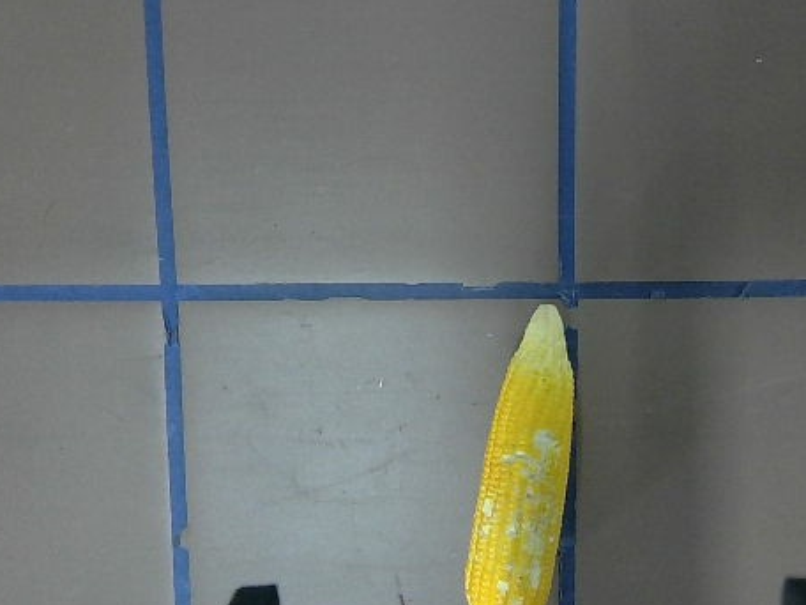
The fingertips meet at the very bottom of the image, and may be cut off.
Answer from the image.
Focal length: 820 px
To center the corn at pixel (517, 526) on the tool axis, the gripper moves 2 cm to the right and 10 cm down.
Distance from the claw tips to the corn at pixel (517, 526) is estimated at 30 cm.
